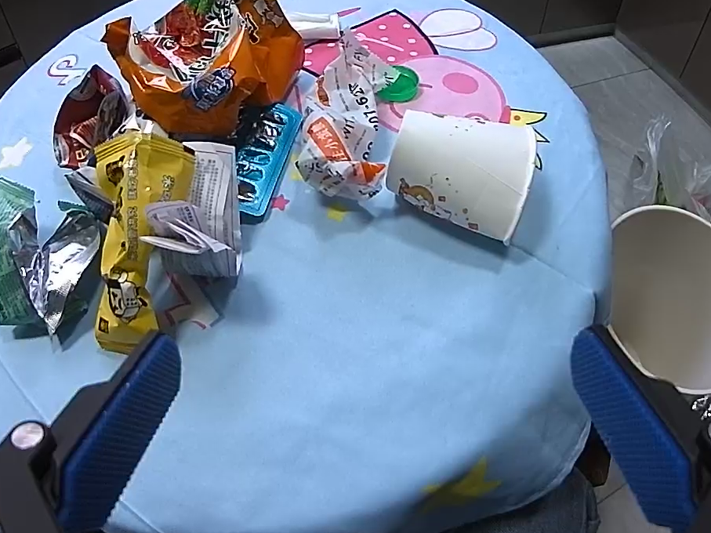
Which side border of the image, left or right, has more space between it and the white bin at (683,297)? Format: JSON
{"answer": "left"}
If the crumpled white wrapper and the white paper cup were packed into a tray keeping their left-to-right order from the photo, which end would the crumpled white wrapper go in, left or right? Format: JSON
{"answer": "left"}
Pushing the white paper cup away from the crumpled white wrapper: right or left, camera view? Format: JSON
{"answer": "right"}
